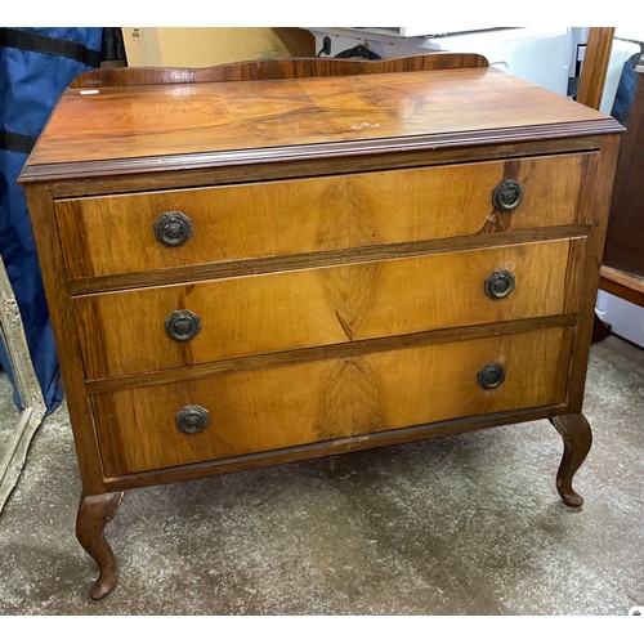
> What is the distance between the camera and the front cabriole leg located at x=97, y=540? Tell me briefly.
The depth is 2.01 m.
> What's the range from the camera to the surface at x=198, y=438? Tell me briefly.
Roughly 1.97 m from the viewpoint.
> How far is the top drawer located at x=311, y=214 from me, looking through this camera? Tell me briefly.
Its depth is about 1.82 m.
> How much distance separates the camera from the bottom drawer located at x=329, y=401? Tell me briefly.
It's about 1.99 m away.
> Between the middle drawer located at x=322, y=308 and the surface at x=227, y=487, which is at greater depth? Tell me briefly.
I'd go with the surface at x=227, y=487.
